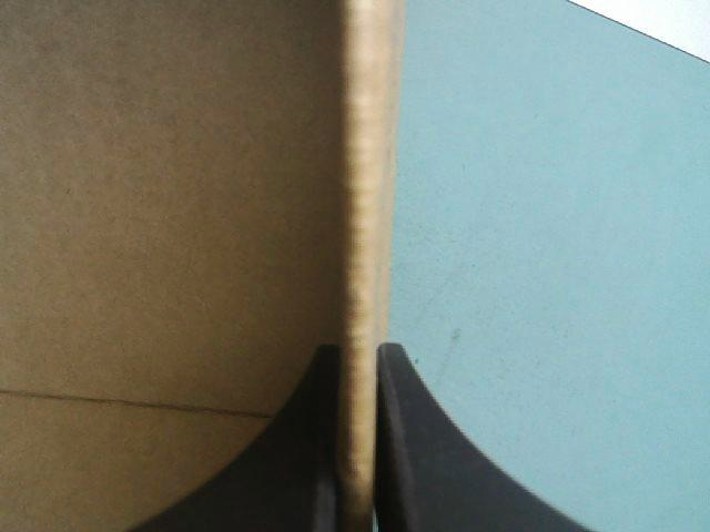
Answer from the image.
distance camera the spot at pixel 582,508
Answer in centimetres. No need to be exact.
40 cm

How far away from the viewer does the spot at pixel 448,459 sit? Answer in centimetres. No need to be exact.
8 cm

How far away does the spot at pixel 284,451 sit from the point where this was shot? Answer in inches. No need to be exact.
3 in

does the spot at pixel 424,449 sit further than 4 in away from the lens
No

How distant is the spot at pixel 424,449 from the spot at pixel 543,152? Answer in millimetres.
450 mm

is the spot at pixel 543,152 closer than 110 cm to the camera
Yes

